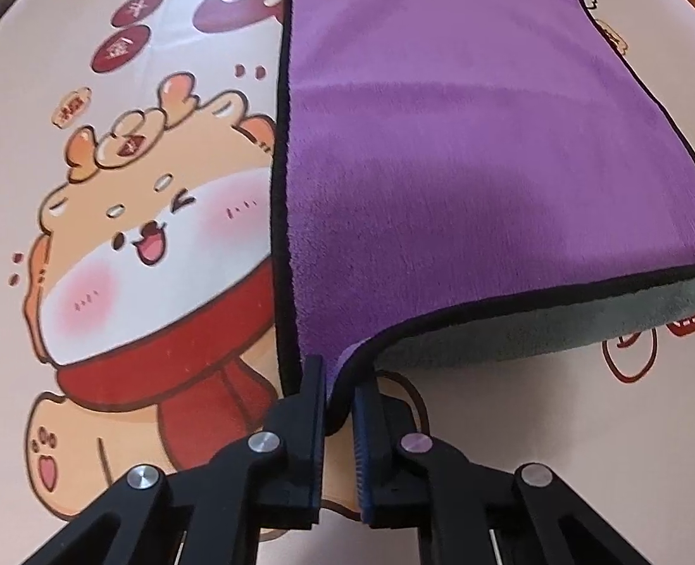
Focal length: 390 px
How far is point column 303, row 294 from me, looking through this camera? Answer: 17.0 centimetres
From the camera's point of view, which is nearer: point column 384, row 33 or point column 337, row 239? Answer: Point column 337, row 239
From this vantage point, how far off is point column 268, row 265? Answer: 17.9 centimetres
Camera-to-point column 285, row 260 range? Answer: 17.6 centimetres
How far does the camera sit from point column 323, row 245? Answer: 17.7 centimetres
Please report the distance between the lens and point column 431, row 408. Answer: 15.9 centimetres
